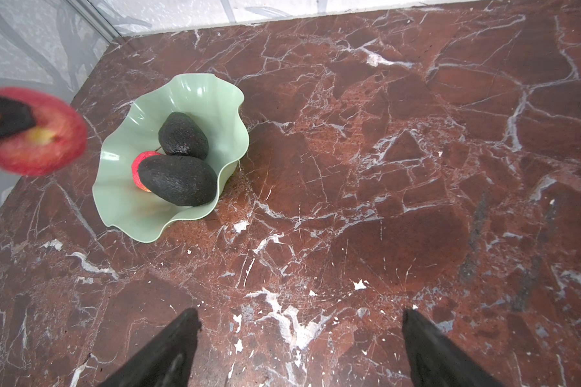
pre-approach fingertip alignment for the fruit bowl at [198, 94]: left 145 millimeters, up 63 millimeters
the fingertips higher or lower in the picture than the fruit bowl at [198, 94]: lower
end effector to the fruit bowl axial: 298 millimeters
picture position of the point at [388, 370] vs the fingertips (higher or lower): lower
